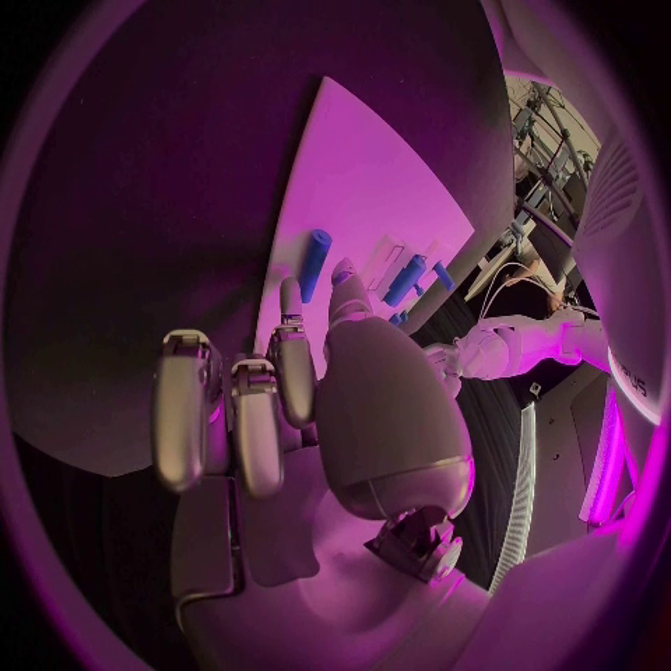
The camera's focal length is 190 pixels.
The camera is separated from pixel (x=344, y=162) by 9.7 cm.
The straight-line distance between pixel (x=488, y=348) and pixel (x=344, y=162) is 39.9 cm.
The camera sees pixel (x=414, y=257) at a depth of 18.9 cm.
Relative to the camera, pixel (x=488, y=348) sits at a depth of 31.0 cm.
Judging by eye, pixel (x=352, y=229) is 14.3 cm from the camera.
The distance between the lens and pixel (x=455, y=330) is 174.4 cm.
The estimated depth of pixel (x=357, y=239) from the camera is 15.4 cm.
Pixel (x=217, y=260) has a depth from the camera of 10.0 cm.
